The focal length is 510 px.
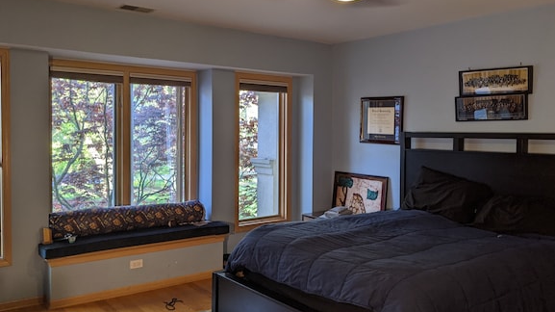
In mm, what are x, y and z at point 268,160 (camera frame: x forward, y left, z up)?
(5539, 95, -48)

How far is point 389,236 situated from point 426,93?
187cm

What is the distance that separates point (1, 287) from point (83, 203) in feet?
3.06

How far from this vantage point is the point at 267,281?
3074 millimetres

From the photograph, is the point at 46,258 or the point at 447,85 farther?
the point at 447,85

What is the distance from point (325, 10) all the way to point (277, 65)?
118 cm

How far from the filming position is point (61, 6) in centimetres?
384

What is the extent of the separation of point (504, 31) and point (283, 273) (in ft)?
9.05

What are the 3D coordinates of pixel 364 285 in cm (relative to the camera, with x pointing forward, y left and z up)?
(246, -42, -63)

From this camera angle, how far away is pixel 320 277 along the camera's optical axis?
8.75 feet

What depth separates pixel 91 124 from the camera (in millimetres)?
4482

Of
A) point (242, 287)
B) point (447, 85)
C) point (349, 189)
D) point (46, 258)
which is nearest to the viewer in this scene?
point (242, 287)

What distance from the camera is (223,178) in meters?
5.04

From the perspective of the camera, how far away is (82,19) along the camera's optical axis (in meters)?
3.93

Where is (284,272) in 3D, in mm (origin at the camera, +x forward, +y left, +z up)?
(2900, -39, -665)

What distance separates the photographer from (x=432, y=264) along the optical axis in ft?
8.66

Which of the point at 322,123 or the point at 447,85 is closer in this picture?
the point at 447,85

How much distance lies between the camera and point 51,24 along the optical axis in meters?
3.80

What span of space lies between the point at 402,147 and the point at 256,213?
1720 mm

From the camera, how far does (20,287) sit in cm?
393

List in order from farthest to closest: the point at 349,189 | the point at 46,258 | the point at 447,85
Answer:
the point at 349,189 > the point at 447,85 > the point at 46,258

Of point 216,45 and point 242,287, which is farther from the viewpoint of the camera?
point 216,45

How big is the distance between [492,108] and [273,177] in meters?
2.40
